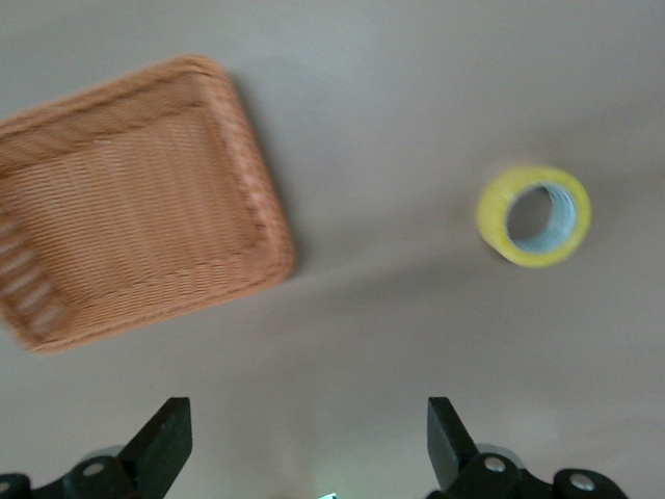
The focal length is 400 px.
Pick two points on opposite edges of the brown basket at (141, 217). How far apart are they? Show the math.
True size ≈ 24.3 cm
Opposite edges: (83, 93), (162, 320)
Size in the image = √((162 − 83)² + (320 − 93)²) = 240 px
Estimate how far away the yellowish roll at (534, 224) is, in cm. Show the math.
True size ≈ 11.4 cm
Opposite edges: (534, 165), (534, 266)
Size in the image = 266 − 165 = 101 px
Depth = focal length × true size / size in the image = 400 × 11.4 / 101 = 45.1 cm
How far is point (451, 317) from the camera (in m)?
0.53
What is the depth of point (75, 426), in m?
0.57
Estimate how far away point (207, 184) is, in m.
0.47
